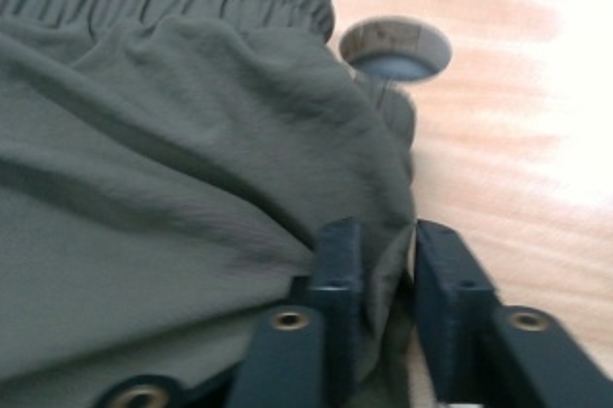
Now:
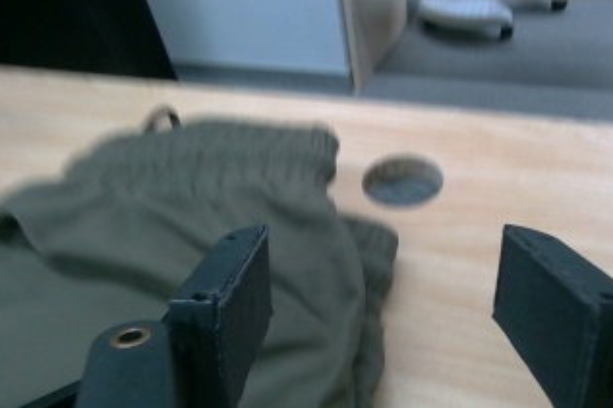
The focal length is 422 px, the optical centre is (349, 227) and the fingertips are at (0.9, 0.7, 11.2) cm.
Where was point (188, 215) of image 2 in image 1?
[87, 71]
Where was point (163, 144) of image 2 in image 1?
out of view
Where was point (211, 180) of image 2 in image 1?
[128, 13]
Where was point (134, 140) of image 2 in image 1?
out of view
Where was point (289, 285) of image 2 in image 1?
[261, 200]
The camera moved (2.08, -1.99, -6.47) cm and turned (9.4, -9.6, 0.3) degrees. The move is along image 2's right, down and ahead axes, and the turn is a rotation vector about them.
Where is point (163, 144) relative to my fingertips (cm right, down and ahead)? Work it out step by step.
Same point in image 1: out of view, so can't triangulate
Depth by eye ≈ 23.5 cm
Right of the camera = (x − centre x) × depth ÷ focal length = (163 − 349) × 23.5 ÷ 422 = -10.4 cm
Down from the camera = (y − centre y) × depth ÷ focal length = (144 − 227) × 23.5 ÷ 422 = -4.6 cm
Offset = (right, down, depth) − fingertips = (-10.4, -4.6, 23.5) − (0.9, 0.7, 11.2) = (-11.3, -5.3, 12.3) cm
If I closed now, would that point be between the fingertips? no
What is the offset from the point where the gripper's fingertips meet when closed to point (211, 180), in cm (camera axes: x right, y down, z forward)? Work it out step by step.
Same point in image 1: (128, 13)
Lens distortion: small
With the camera's turn undone = (128, 13) rotated by (-9.4, 9.6, -0.3) degrees = (221, 106)
Shift in y = 106 − 180 = -74 px
Pixels from centre = 106 − 227 = -121 px
Depth = (focal length × move down − pixels from centre × move ahead) ÷ shift = (422 × (-1.99) − (-121) × (-6.47)) ÷ (-74) = (-839.78 − 782.87) ÷ (-74) = -1622.65 ÷ (-74) = 21.9 cm
Right of the camera = (x − centre x) × depth ÷ focal length = (211 − 349) × 21.9 ÷ 422 = -7.2 cm
Down from the camera = (y − centre y) × depth ÷ focal length = (180 − 227) × 21.9 ÷ 422 = -2.4 cm
Offset = (right, down, depth) − fingertips = (-7.2, -2.4, 21.9) − (0.9, 0.7, 11.2) = (-8.1, -3.1, 10.7) cm
If I closed now, would that point be between the fingertips? no
